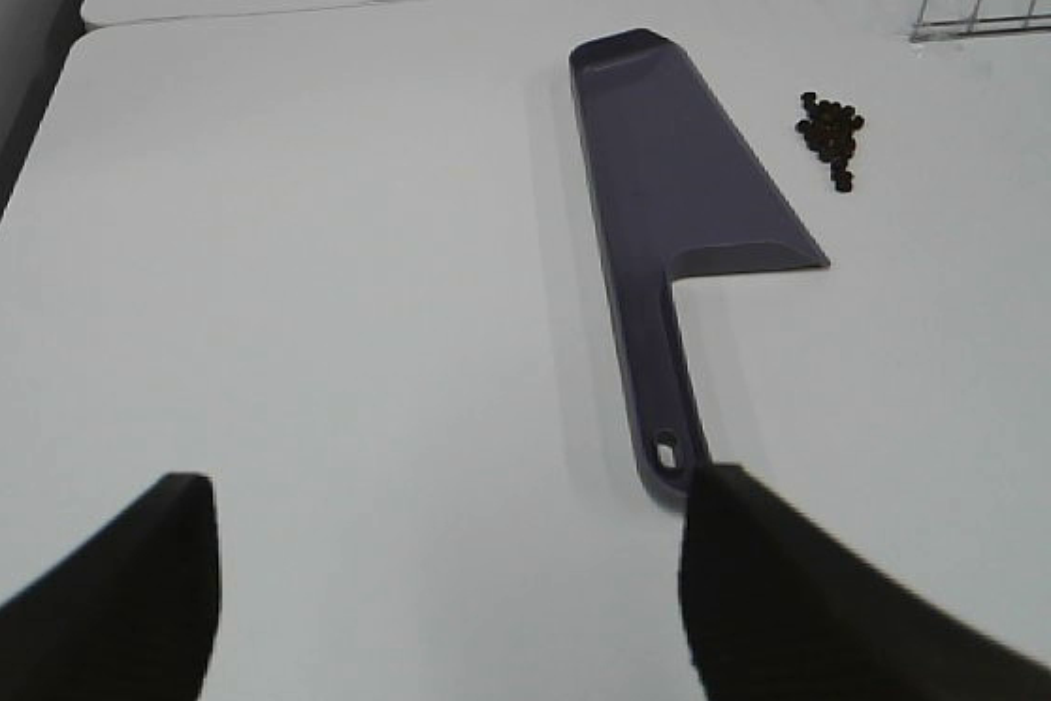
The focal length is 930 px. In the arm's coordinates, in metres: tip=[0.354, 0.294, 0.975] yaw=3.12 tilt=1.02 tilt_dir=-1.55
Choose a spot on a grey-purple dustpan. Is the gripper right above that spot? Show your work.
Grey-purple dustpan: at (669, 227)
Spot straight below the gripper: below the image
Gap right in the image ≈ 0.108 m
Gap up in the image ≈ 0.283 m
Image right, in the arm's axes = (cos(yaw), sin(yaw)) = (cos(3.12), sin(3.12)) = (-1.000, 0.022)
Image up, in the arm's axes = (-sin(yaw), cos(yaw)) = (-0.022, -1.000)
Move = gap right * image right + gap up * image up = 0.108 * (-1.000, 0.022) + 0.283 * (-0.022, -1.000) = (-0.114, -0.281) m
New position = tip + move = (0.354, 0.294) + (-0.114, -0.281) = (0.240, 0.013) m
Length of the move = sqrt((-0.114)^2 + (-0.281)^2) = 0.303 m
Lined up (within 0.02 m)? 0.303 >= 0.02, so no
